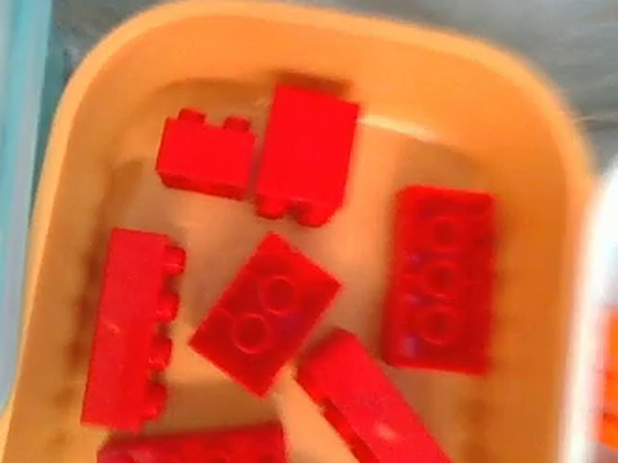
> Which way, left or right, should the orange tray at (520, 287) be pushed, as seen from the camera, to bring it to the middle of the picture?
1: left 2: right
1
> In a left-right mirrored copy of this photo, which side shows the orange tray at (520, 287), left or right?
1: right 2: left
2
